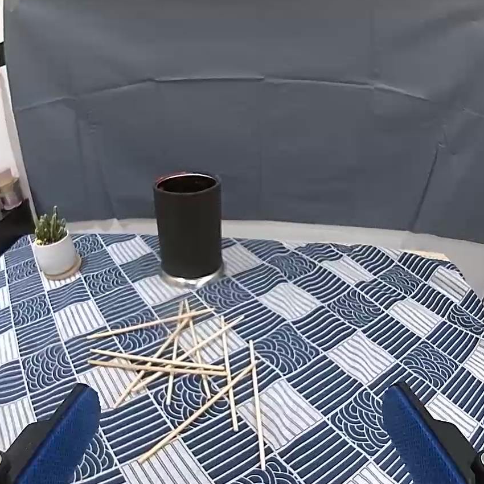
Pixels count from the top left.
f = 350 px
(1) Compare the true physical dimensions of the black cup at x=188, y=201 and the small potted cactus at x=55, y=252. Which is smaller?
1: the black cup
2: the small potted cactus
Solution: 2
(2) Toward which side of the frame must the blue-and-white patterned cloth at x=340, y=322 be moved to get to the small potted cactus at x=55, y=252? Select left or right.
1: right
2: left
Solution: 2
(3) In the camera view, which way is the small potted cactus at x=55, y=252 from the pale chopstick at x=248, y=368: left or right?
1: right
2: left
Solution: 2
(4) With respect to the picture, does the black cup at x=188, y=201 head down or up to reach the blue-and-white patterned cloth at x=340, y=322?
1: up
2: down
Solution: 2
(5) Does the small potted cactus at x=55, y=252 need to move down or up in the image so that it reaches the pale chopstick at x=248, y=368?
1: up
2: down
Solution: 2
(6) To end up at the blue-and-white patterned cloth at x=340, y=322, should the black cup at x=188, y=201 be nudged left or right?
1: left
2: right
Solution: 2
